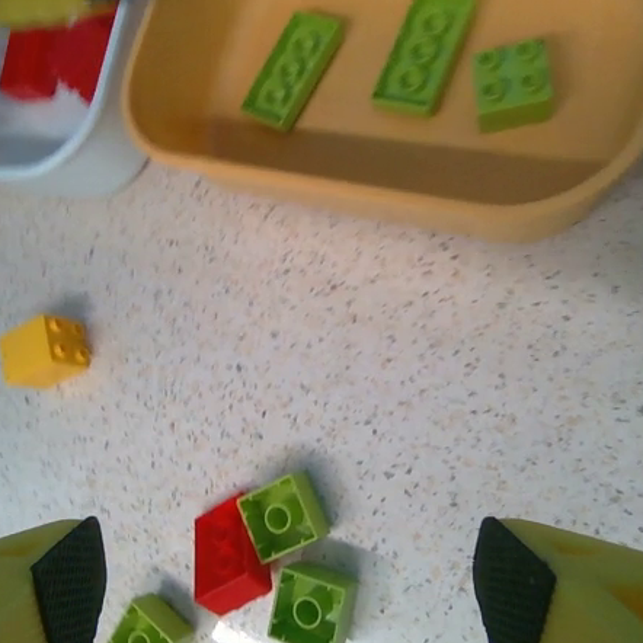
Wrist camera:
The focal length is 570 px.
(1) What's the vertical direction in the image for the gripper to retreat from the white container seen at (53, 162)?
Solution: down
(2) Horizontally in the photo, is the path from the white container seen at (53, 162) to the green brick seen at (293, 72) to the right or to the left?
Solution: right
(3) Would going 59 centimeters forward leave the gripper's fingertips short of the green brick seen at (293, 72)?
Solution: No.
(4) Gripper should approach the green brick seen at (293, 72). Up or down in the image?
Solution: up
